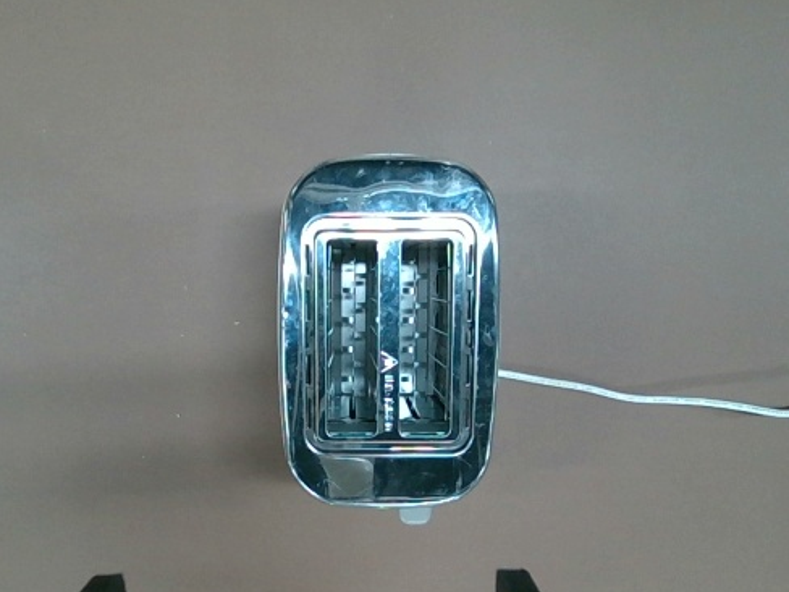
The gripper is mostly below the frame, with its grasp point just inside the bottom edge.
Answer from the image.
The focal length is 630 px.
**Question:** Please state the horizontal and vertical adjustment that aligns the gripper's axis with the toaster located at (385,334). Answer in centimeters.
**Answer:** The alignment correction needed for the toaster located at (385,334) in the end effector's frame is 3.6 cm to the right and 4.2 cm up.

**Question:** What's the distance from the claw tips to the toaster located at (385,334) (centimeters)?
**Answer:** The fingertips are 28.5 cm from the toaster located at (385,334).

